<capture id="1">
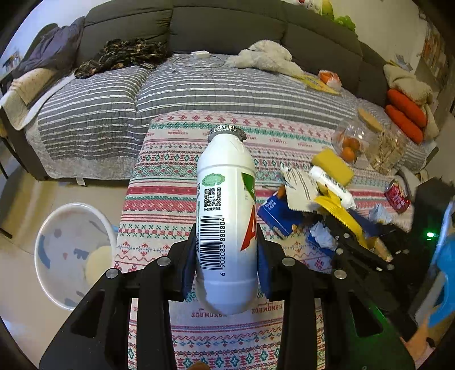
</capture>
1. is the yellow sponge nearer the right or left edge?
right
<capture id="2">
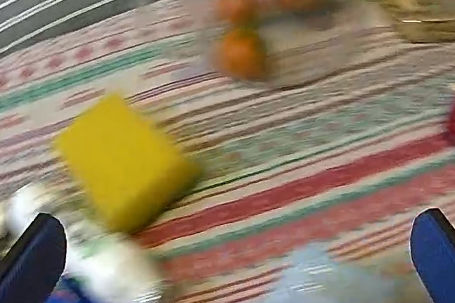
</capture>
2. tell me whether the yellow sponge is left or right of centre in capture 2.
left
